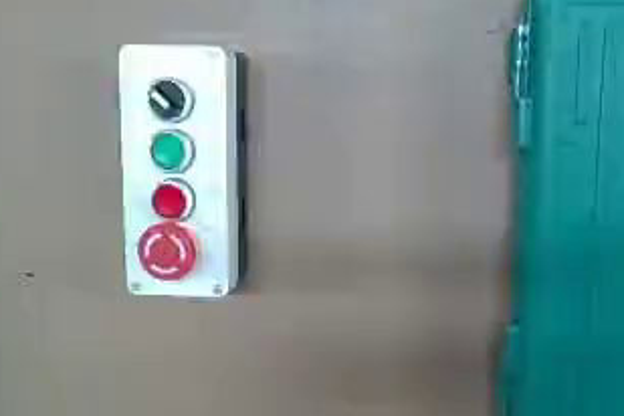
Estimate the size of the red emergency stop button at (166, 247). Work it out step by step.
Actual size ≈ 3.9 cm
Opposite edges: (166, 221), (166, 279)
Size in the image = 279 - 221 = 58 px
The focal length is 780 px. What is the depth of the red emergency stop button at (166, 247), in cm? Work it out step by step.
Distance from the camera = focal length * actual size / size in the image = 780 * 3.9 / 58 = 52.4 cm
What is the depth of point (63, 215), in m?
0.603
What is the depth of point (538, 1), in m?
0.503
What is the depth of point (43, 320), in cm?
62.0
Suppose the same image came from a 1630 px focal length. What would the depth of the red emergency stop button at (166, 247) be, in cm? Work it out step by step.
Distance from the camera = focal length * actual size / size in the image = 1630 * 3.9 / 58 = 109.6 cm
